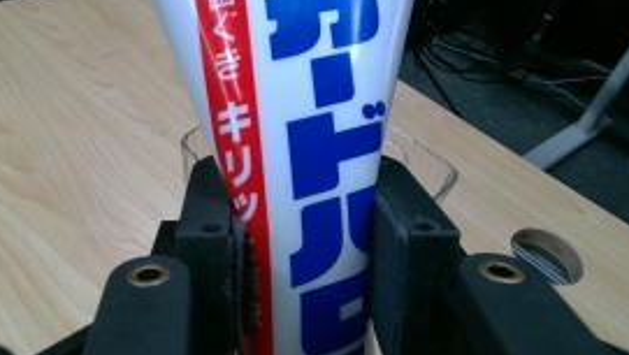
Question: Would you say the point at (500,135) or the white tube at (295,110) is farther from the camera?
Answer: The point at (500,135)

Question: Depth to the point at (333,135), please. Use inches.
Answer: 3.2 inches

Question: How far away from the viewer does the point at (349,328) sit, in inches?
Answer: 3.6 inches

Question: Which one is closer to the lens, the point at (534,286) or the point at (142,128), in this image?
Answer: The point at (534,286)

